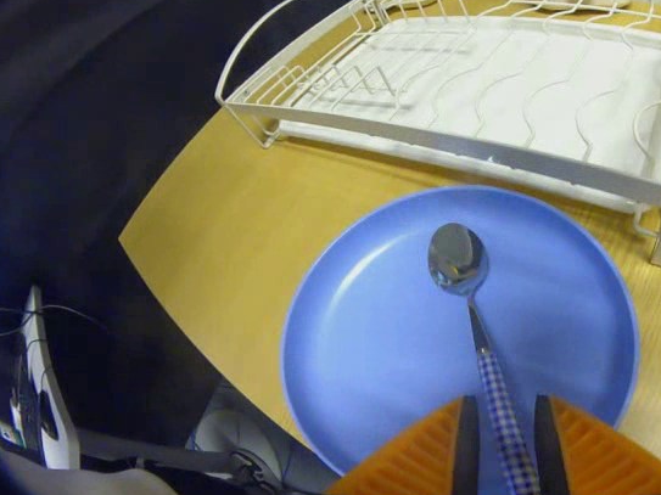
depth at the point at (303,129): 14.9 in
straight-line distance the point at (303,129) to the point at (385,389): 11.1 in
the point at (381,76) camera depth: 13.9 in
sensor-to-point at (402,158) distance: 11.8 in
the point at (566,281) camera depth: 6.6 in
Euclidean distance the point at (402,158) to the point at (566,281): 6.9 in
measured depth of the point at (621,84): 8.8 in
